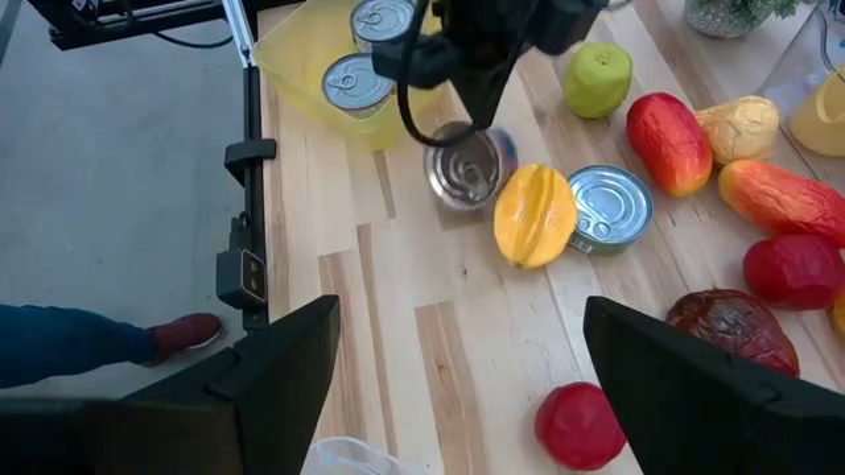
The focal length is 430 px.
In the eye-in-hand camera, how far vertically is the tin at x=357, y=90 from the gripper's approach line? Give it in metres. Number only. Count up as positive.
+0.043

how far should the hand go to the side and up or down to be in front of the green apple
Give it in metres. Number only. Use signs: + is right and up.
(+0.167, +0.057)

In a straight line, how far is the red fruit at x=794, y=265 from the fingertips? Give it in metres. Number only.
0.375

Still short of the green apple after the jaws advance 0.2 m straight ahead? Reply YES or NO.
YES

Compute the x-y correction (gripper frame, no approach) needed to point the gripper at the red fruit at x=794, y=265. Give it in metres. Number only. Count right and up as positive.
(+0.291, -0.085)

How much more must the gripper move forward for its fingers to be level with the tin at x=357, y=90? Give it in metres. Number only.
0.422

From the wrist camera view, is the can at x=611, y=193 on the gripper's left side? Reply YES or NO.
NO

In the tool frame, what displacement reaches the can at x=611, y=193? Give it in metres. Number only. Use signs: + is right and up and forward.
(+0.171, -0.047, +0.303)

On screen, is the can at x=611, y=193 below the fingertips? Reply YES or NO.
NO

